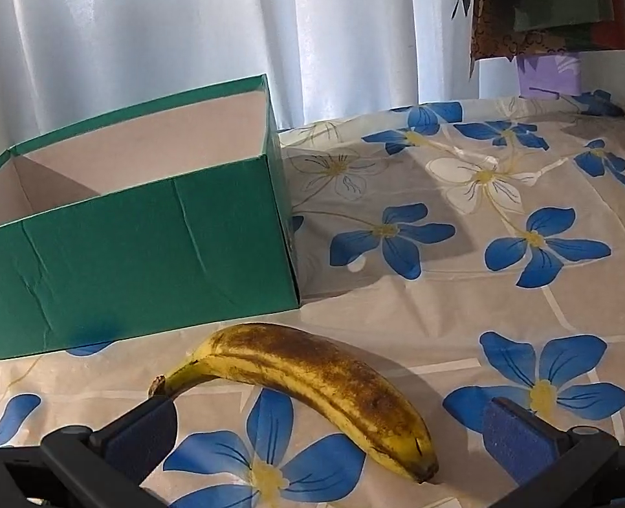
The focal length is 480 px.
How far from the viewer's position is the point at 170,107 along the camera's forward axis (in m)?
0.434

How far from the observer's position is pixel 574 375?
0.235 metres

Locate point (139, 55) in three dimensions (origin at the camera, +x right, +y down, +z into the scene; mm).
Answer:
(-213, -247, 533)

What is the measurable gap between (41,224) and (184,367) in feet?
0.410

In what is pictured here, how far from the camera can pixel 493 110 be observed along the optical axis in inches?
21.27

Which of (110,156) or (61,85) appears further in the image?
(61,85)

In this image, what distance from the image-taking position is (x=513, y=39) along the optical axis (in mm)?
410

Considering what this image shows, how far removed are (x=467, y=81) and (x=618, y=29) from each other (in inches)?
12.78

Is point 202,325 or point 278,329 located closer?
point 278,329

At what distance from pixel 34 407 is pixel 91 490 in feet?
0.882

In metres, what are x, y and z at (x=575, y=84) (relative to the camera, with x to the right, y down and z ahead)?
(0.240, -0.161, 0.378)

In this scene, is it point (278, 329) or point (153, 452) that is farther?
point (278, 329)

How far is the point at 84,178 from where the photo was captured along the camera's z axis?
46.2 centimetres

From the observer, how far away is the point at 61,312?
0.299 meters

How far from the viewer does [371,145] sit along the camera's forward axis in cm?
51.1

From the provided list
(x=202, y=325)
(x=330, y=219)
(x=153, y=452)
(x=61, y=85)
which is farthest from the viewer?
(x=61, y=85)

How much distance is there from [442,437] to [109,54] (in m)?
0.548

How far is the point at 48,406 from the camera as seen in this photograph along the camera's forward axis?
27.4 cm

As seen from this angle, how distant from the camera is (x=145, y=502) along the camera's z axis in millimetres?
62

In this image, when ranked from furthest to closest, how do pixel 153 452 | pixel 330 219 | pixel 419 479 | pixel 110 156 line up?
1. pixel 110 156
2. pixel 330 219
3. pixel 419 479
4. pixel 153 452

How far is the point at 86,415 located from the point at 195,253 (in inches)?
4.88

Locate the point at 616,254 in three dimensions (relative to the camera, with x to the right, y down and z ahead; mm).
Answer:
(224, -3, 307)

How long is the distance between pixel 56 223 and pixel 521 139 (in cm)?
45.6
